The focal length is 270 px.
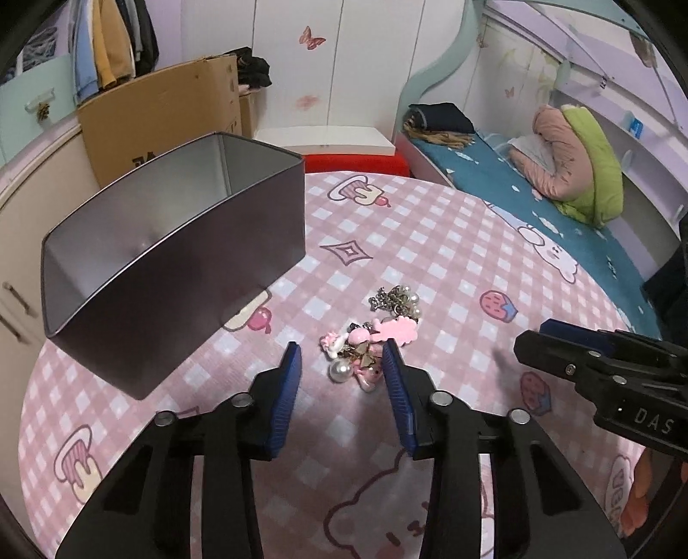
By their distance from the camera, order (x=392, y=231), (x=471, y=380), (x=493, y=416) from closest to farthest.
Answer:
(x=493, y=416) → (x=471, y=380) → (x=392, y=231)

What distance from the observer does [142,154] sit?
20.06 inches

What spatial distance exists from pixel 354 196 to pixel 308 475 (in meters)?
0.207

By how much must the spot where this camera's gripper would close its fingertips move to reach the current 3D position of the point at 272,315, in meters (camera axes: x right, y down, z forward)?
(-0.036, -0.019, 0.012)

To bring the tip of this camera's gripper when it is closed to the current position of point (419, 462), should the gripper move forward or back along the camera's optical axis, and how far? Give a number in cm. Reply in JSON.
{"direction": "back", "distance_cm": 3.1}

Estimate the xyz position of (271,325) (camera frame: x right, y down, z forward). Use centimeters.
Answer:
(-3.6, 2.1, 13.9)

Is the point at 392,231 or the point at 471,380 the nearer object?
the point at 471,380

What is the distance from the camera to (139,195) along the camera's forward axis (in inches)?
5.09

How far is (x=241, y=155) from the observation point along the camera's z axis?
15.1 centimetres

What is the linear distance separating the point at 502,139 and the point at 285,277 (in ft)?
5.645

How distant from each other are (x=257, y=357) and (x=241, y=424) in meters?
0.062

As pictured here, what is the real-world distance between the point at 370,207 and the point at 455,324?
11.7cm

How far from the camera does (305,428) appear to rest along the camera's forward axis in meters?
0.107

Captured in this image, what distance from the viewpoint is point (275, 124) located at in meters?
1.162

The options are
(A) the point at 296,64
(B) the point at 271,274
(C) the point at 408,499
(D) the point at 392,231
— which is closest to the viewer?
(C) the point at 408,499

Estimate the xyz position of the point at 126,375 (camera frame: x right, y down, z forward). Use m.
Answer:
(-0.097, 0.040, 0.087)

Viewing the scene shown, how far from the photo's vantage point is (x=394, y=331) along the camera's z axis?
0.134 meters

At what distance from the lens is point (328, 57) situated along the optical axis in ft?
3.023

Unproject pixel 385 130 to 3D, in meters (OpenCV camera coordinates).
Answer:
(0.256, -0.875, 1.293)

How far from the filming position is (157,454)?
0.158ft

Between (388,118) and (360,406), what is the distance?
59.45 inches

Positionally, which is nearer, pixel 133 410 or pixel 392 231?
pixel 133 410

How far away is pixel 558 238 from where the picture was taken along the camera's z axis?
75.7 centimetres

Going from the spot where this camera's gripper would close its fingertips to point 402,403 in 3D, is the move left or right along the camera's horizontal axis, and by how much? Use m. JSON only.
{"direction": "right", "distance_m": 0.021}

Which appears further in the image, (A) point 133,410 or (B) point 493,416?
(A) point 133,410

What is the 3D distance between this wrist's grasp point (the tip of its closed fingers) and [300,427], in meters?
0.041

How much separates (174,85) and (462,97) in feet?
4.801
